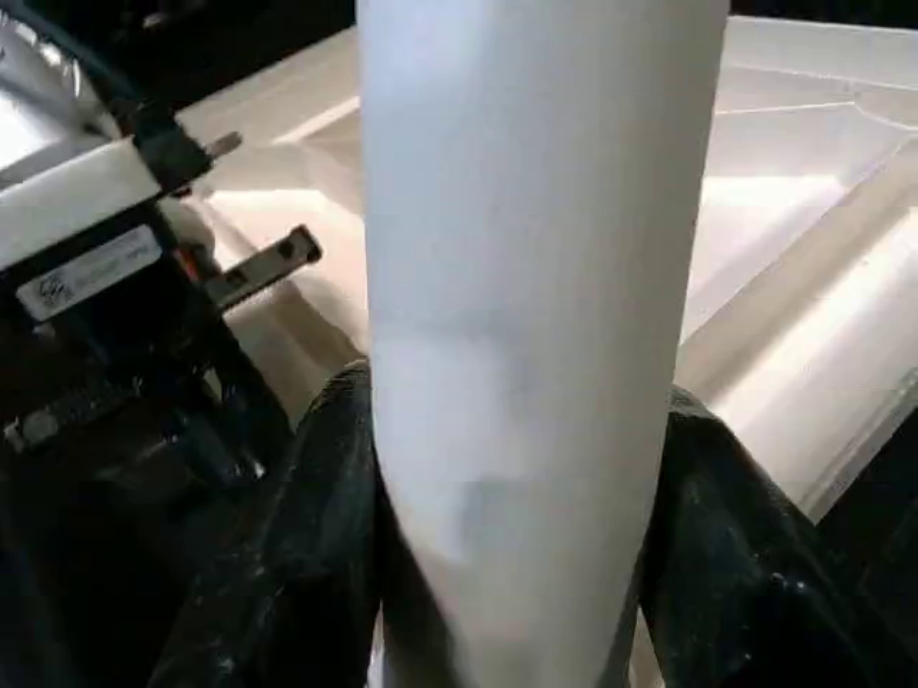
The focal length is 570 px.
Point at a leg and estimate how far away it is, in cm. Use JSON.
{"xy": [540, 285], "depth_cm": 6.1}
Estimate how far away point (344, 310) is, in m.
0.295
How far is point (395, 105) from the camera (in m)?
0.061
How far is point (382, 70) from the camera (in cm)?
6.2
